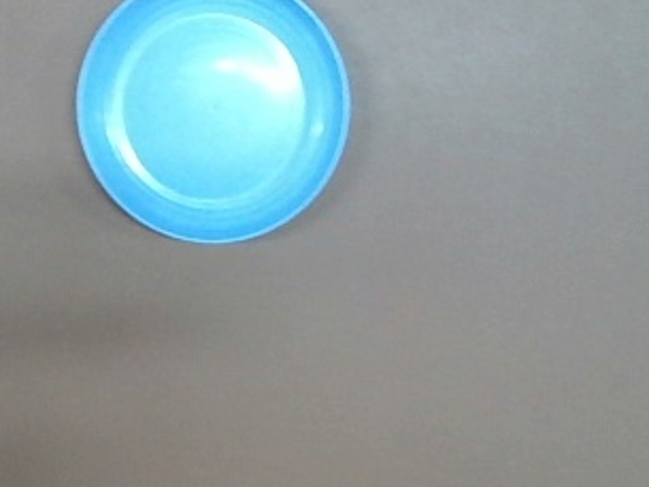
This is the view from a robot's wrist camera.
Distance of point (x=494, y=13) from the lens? The camera is 62.7cm from point (x=494, y=13).
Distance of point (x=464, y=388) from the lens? The camera is 67.7cm from point (x=464, y=388).
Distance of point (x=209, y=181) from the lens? The camera is 62.1cm from point (x=209, y=181).
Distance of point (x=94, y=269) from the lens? The camera is 63.2cm from point (x=94, y=269).
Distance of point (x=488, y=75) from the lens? The camera is 63.5cm from point (x=488, y=75).
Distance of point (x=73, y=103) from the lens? The camera is 60.8cm from point (x=73, y=103).
